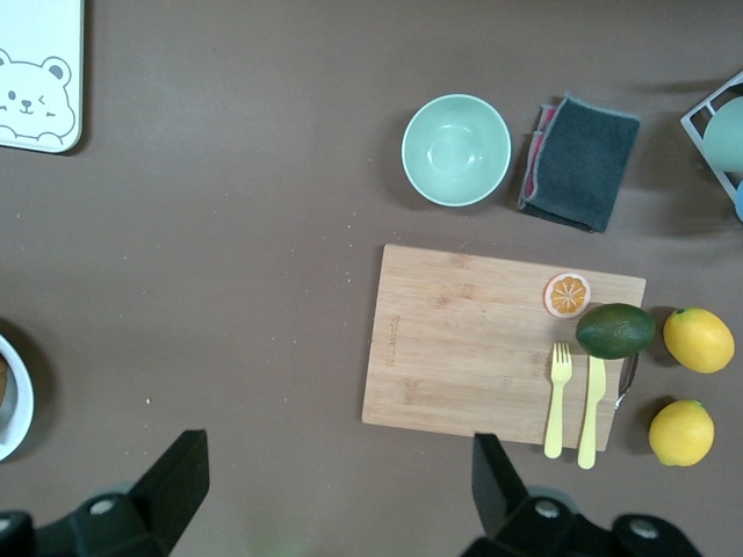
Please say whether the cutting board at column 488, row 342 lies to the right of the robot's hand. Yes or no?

yes

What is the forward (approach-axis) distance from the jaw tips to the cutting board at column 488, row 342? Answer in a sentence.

Counting only the direction the gripper points, the cutting board at column 488, row 342 is ahead of the jaw tips by 400 millimeters.

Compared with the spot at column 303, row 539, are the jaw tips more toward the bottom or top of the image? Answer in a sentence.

The jaw tips are nearer the top of the image than the spot at column 303, row 539.

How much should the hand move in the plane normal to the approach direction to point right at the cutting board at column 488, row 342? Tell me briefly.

It's 159 millimeters right and 67 millimeters down.

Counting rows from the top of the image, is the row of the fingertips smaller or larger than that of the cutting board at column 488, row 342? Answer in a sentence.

The row number is larger for the fingertips.

